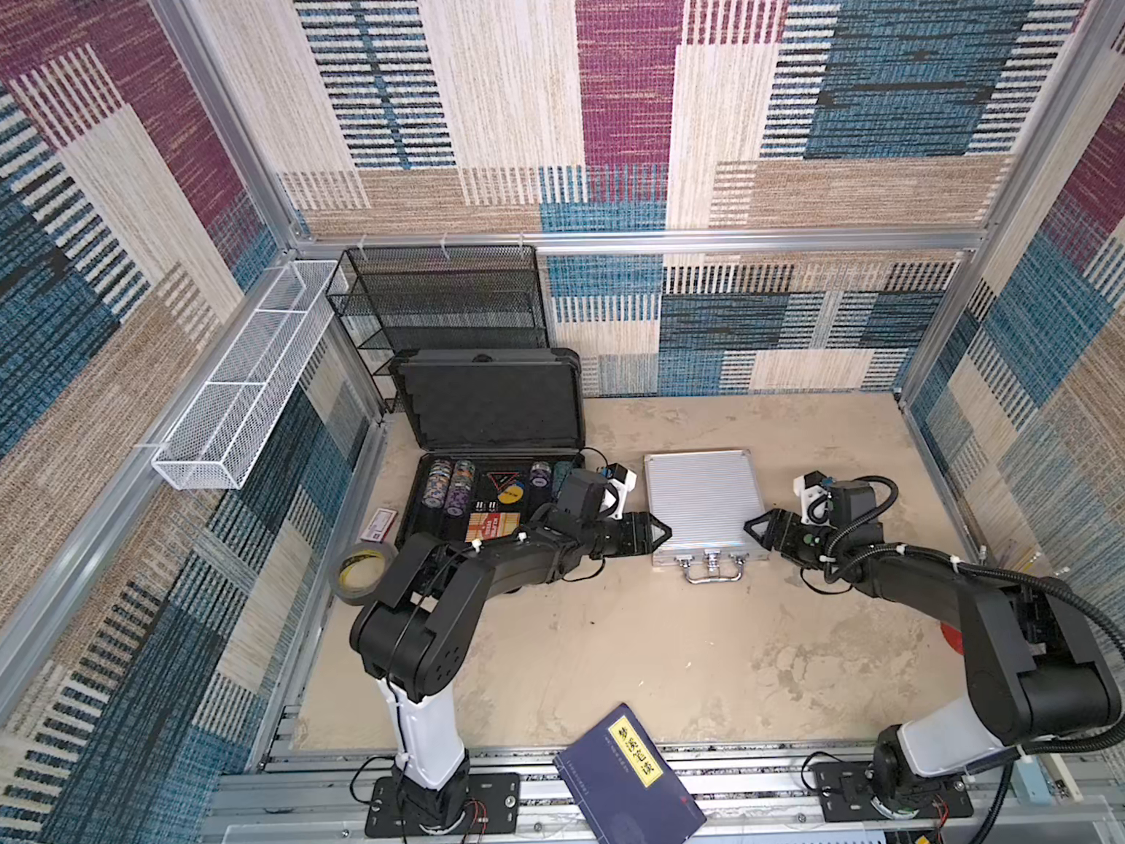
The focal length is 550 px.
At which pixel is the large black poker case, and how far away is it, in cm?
(494, 435), 106.9 cm
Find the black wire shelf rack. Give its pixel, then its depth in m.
(387, 305), 1.076 m
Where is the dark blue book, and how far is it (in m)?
(626, 794), 0.756 m
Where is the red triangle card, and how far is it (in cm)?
(501, 479), 107.5 cm
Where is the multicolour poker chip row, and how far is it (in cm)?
(448, 481), 105.2 cm
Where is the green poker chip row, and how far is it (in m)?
(562, 475), 1.054 m
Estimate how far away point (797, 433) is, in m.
1.181
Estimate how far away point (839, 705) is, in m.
0.832
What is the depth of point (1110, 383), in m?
0.742
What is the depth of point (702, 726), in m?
0.811
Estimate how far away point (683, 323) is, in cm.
112.7
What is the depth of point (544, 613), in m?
0.930
